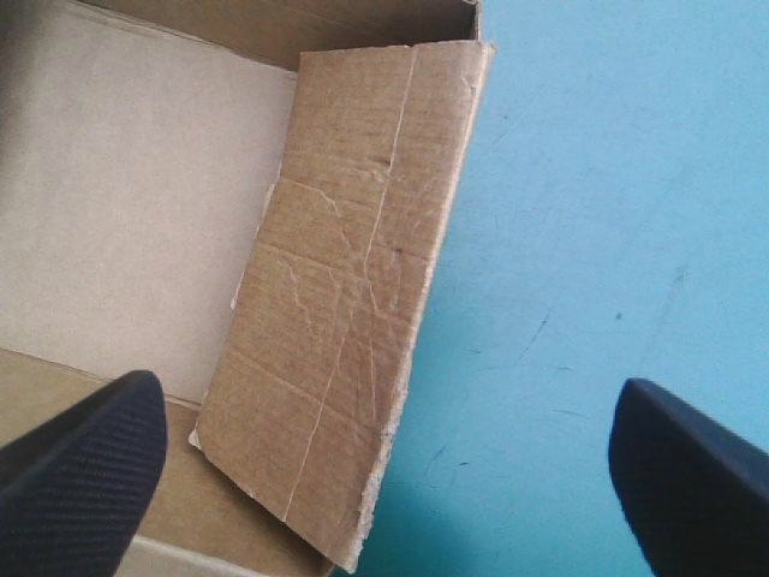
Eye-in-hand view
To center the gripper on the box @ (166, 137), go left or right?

Left!

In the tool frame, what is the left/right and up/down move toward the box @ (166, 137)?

It's 4.2 inches left and 1.1 inches up in the gripper's frame.

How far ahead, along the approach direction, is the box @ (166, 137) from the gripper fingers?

7.3 inches from the fingertips.

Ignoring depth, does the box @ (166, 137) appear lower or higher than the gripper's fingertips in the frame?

In the frame, the box @ (166, 137) appears higher than the gripper's fingertips.

